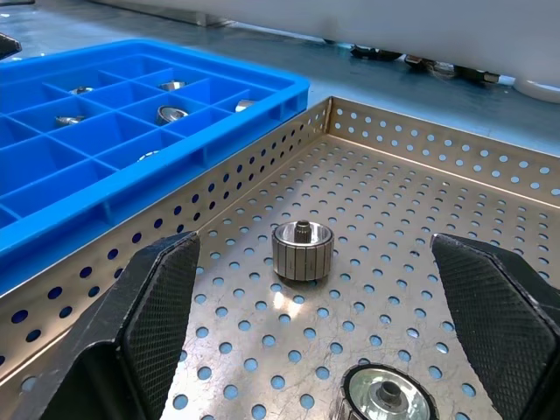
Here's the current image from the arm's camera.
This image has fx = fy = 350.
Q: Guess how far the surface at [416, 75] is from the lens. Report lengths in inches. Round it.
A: Estimated at 21 in.
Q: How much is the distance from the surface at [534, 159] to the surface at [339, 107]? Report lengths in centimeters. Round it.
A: Just about 17 cm.
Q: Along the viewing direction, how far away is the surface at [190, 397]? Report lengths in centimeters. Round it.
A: About 14 cm.
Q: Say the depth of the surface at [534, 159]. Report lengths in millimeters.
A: The camera is 271 mm from the surface at [534, 159].
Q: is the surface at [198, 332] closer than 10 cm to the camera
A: no
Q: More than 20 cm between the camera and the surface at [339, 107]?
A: yes
